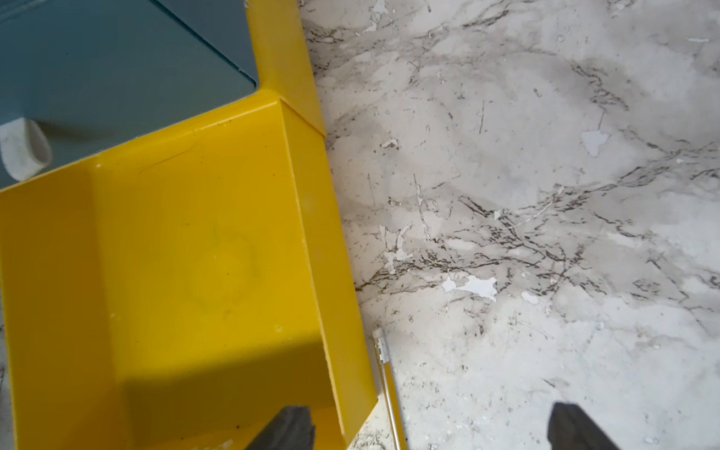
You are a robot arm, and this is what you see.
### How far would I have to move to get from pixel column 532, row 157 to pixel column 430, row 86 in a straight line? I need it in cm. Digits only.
7.9

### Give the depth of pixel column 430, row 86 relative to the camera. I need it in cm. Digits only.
23.8

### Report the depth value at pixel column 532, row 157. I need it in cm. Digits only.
21.3

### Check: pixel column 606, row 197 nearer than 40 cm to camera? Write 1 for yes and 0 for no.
1

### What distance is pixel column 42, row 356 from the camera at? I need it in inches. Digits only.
9.9

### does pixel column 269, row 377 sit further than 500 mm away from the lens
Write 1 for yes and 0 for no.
0

